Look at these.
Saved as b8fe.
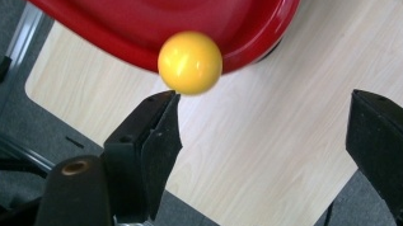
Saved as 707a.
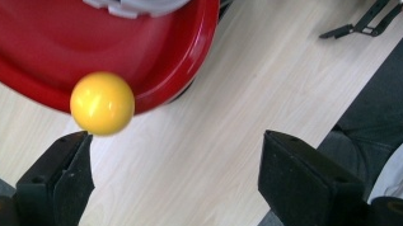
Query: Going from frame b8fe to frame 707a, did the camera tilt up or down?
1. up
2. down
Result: 1
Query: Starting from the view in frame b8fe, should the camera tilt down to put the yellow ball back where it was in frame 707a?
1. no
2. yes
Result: 1
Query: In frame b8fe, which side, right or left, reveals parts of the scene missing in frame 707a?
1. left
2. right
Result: 1
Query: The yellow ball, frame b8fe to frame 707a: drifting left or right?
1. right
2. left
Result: 2
